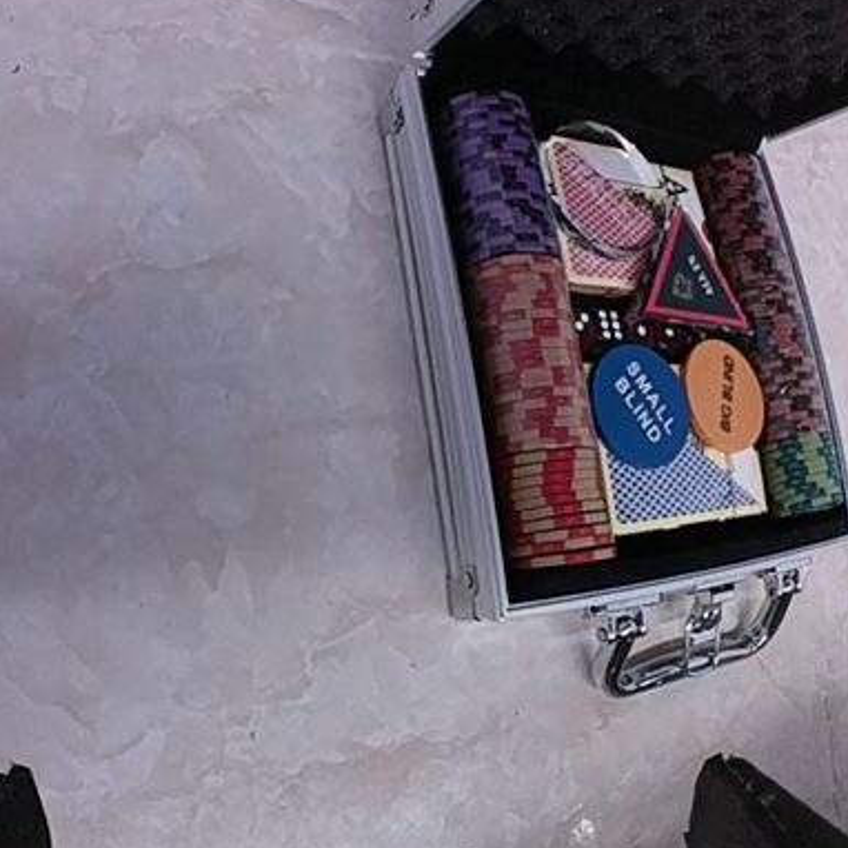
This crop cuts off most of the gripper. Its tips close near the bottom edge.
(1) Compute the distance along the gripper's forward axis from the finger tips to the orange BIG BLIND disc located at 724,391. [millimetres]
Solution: Something like 213 mm.
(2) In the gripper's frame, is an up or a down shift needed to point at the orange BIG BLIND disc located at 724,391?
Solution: The gripper should go down.
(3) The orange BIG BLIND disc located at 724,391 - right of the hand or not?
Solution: Yes.
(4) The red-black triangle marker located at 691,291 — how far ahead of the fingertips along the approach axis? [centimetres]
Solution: Close to 23.1 cm.
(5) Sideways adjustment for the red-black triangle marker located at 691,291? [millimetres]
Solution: 138 mm to the right.
